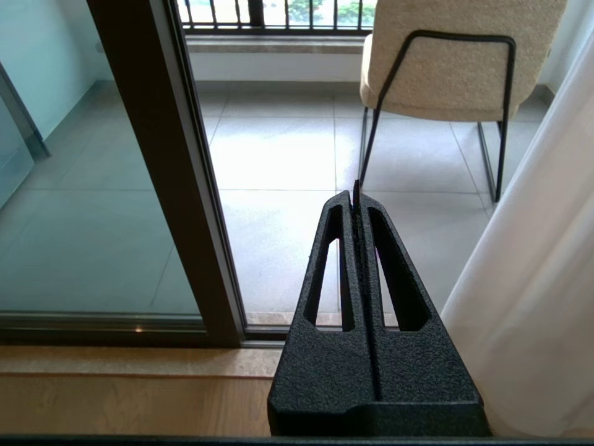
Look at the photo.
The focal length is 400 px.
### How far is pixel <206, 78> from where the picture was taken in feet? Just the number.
7.4

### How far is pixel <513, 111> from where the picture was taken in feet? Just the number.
4.5

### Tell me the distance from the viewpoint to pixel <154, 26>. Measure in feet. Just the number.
1.8

